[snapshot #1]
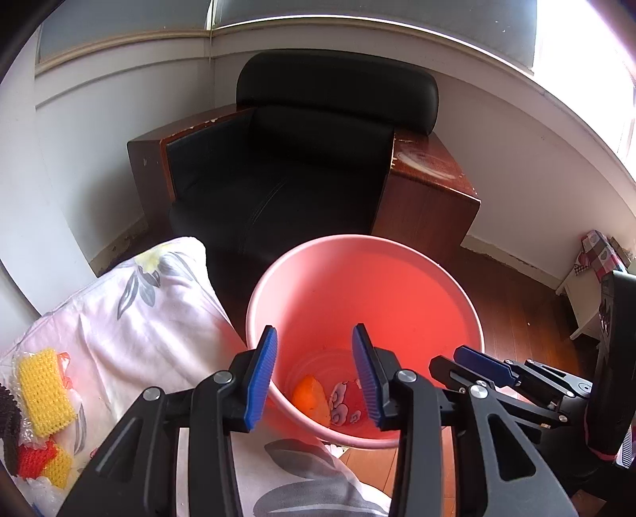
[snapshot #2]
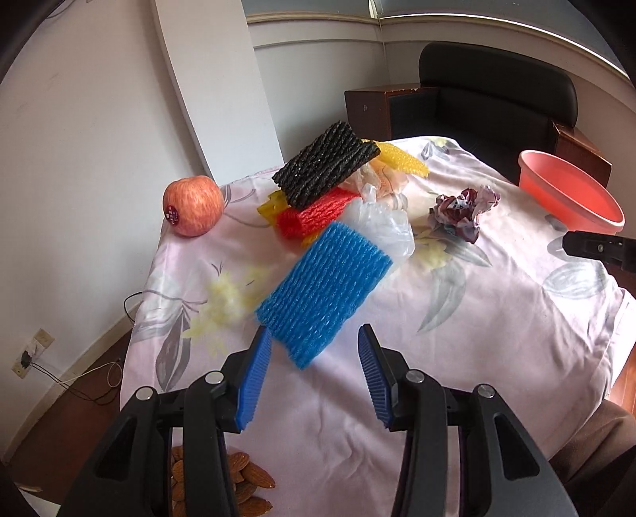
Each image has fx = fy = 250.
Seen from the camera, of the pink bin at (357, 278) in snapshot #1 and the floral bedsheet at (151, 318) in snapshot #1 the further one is the pink bin.
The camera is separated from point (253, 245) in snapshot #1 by 52.7 centimetres.
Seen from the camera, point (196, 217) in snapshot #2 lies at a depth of 26.4 centimetres.
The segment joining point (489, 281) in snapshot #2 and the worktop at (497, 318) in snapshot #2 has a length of 3.8 centimetres.
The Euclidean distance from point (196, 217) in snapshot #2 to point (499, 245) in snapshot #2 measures 33.5 centimetres.
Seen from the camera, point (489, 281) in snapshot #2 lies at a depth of 17.1 centimetres.
